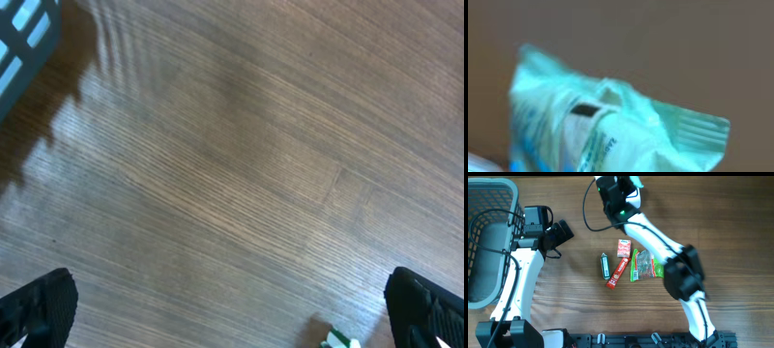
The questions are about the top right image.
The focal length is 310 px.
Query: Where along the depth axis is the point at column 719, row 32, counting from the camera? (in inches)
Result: It's roughly 10.3 in from the lens.
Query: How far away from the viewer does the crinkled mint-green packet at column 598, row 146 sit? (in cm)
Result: Looks like 8.8 cm.
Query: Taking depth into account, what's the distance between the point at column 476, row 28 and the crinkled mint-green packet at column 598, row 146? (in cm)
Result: Straight line: 20.3 cm.
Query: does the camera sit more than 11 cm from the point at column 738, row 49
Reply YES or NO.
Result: YES
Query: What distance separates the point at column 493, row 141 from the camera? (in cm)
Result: About 33.3 cm from the camera.
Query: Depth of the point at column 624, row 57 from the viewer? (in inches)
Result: It's 10.7 in away.
